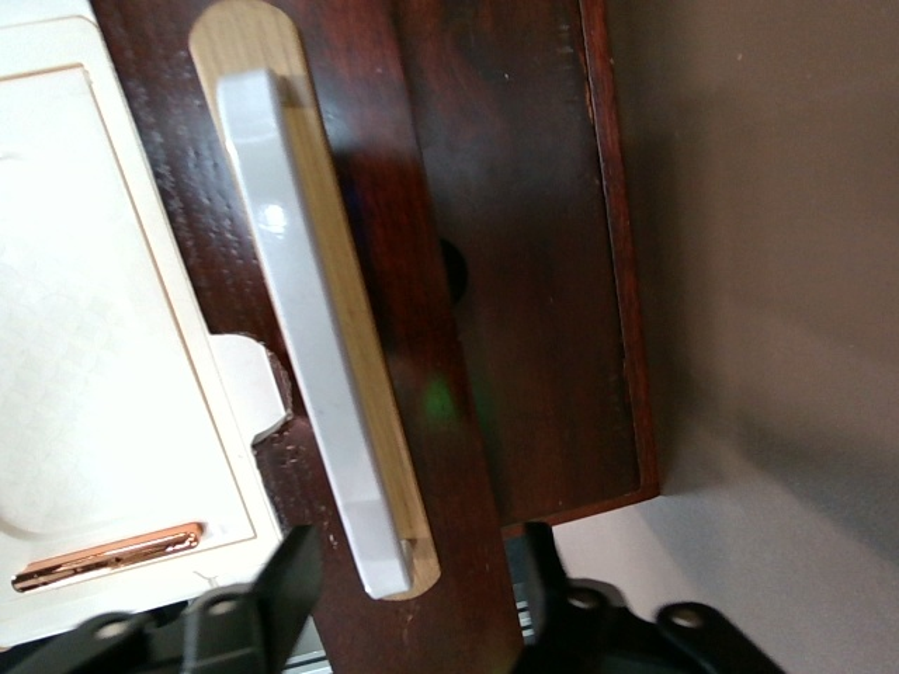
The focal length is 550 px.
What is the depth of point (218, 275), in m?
0.18
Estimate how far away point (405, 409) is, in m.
0.20
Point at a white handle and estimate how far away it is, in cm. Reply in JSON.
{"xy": [254, 129], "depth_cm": 13.0}
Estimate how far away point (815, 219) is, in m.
0.16
